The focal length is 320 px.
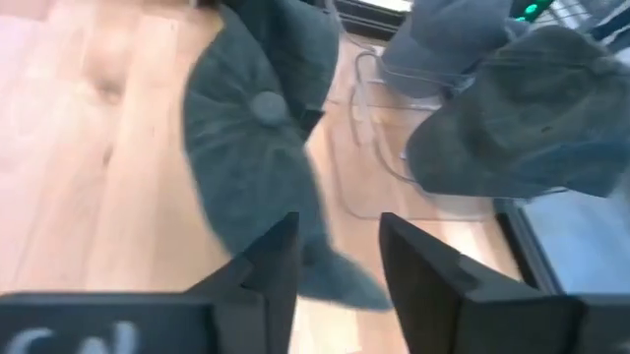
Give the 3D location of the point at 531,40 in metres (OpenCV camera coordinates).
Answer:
(0.200, -0.128, 0.294)

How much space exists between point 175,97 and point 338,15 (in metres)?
0.311

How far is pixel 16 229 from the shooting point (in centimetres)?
26.1

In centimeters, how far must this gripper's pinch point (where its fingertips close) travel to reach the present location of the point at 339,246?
24.2

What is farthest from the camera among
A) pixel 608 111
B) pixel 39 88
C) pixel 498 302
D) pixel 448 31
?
pixel 448 31

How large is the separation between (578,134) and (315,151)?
10.19 inches

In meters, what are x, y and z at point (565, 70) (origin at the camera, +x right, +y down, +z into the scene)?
(0.219, -0.095, 0.278)

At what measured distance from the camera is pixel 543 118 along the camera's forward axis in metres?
0.289

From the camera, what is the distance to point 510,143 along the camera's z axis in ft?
1.000

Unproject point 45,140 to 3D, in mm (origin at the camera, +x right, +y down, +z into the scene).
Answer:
(-258, -36, 303)

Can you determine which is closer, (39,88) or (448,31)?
(39,88)

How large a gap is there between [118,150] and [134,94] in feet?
0.251

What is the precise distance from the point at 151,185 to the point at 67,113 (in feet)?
0.385

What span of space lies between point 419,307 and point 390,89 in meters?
0.454

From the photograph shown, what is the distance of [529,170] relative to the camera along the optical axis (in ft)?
1.031

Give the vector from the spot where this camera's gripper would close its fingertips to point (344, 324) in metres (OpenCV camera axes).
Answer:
(0.017, 0.121, 0.196)

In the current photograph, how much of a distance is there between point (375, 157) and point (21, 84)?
397mm

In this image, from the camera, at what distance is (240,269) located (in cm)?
6.6

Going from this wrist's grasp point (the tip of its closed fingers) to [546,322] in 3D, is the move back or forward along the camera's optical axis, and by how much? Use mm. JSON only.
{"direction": "back", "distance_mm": 66}

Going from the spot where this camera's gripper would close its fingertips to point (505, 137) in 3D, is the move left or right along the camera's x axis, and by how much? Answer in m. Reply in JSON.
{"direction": "right", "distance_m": 0.174}

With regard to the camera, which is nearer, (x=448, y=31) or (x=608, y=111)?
(x=608, y=111)

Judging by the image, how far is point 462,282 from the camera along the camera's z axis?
0.063m

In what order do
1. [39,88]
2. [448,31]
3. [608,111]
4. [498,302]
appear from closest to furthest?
[498,302], [608,111], [39,88], [448,31]

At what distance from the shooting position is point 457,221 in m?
0.413

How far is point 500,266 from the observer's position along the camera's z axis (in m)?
0.398

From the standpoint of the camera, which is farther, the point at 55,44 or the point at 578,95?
the point at 55,44

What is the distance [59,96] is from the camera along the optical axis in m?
0.329
